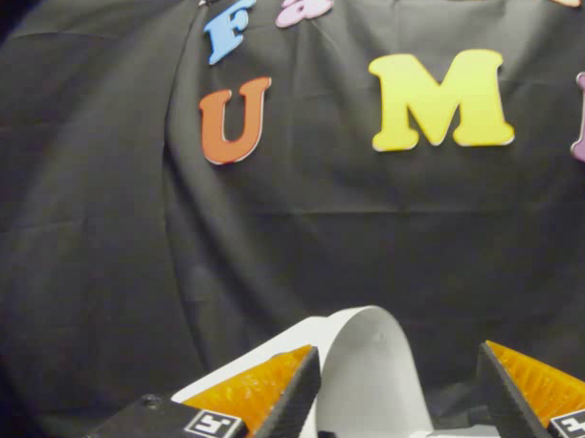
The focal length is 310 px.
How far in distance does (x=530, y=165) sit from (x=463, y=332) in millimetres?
645

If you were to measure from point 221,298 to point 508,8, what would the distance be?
155.6 cm

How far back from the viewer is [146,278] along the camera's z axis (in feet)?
3.562

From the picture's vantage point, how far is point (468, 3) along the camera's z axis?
24.88 inches

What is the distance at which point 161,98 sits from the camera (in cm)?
108.7

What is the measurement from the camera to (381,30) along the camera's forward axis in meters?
0.770

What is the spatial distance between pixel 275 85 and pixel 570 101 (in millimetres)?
934

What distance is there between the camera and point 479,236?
759 millimetres

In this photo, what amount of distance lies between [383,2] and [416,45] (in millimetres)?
261

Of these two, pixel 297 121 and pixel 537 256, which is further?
pixel 297 121

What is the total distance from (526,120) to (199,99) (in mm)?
1151

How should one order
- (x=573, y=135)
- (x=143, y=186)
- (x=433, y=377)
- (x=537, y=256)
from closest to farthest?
1. (x=573, y=135)
2. (x=537, y=256)
3. (x=433, y=377)
4. (x=143, y=186)

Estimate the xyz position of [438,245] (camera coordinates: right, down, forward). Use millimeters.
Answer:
(418, 88, 815)

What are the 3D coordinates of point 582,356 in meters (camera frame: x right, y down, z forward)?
(0.943, 0.574, 0.600)

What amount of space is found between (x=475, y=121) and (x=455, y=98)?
0.098m

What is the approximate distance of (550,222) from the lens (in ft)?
2.130

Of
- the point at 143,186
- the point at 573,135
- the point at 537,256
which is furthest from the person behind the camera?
the point at 143,186

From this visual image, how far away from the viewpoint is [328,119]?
894 millimetres

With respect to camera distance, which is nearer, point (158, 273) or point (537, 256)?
point (537, 256)

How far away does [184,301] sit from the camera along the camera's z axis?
1.213m

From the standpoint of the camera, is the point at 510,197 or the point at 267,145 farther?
the point at 267,145

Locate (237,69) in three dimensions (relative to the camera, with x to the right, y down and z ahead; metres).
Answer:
(-0.261, -0.633, 1.036)

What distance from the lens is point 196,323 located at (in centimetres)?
121.0
